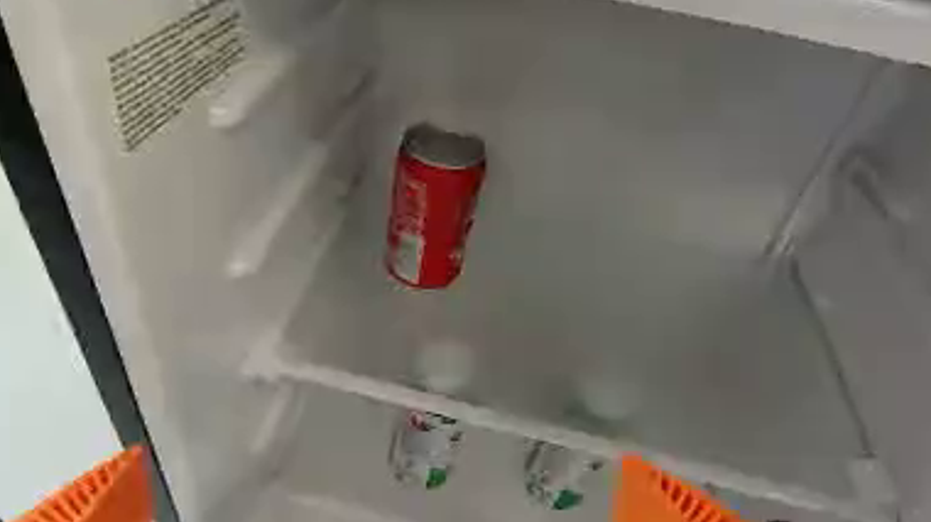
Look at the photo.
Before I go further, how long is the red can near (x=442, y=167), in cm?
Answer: About 10.7 cm.
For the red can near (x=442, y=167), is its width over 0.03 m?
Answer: Yes.
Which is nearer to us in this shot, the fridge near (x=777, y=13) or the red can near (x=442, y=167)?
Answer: The fridge, I think.
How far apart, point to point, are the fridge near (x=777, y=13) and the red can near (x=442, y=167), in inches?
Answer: My estimate is 7.8 in.
